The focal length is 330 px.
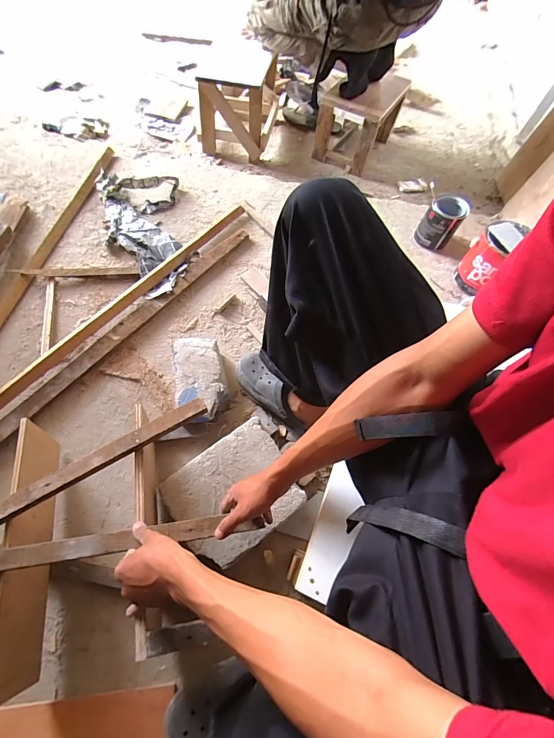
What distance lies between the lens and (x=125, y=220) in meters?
1.01

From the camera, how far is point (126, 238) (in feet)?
3.17

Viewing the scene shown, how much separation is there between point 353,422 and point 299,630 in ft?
0.69

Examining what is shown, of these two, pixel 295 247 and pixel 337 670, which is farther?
pixel 295 247

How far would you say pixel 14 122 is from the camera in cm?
122.5

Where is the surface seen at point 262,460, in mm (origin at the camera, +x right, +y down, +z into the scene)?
(-32, 187, 689)

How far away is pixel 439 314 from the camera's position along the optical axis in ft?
1.35

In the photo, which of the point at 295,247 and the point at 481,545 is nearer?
the point at 481,545

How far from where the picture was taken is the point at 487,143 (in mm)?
1635

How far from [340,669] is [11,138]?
1751 millimetres

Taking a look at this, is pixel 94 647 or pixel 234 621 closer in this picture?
pixel 234 621

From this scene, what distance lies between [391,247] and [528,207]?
1.02m

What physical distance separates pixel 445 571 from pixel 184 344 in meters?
0.65

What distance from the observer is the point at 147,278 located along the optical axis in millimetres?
917

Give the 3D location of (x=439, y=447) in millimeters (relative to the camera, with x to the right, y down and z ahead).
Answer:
(171, 84, 373)

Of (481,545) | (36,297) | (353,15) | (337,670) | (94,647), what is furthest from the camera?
(353,15)

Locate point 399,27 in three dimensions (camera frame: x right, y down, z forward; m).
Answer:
(0.372, -1.058, 1.054)

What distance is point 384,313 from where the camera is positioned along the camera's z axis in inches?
16.58

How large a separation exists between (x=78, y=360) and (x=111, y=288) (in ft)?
0.81

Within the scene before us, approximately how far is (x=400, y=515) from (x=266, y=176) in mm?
1278

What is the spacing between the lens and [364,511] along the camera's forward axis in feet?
1.41

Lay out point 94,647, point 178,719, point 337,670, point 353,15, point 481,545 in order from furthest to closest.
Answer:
point 353,15 → point 94,647 → point 178,719 → point 481,545 → point 337,670

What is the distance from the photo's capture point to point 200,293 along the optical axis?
946mm
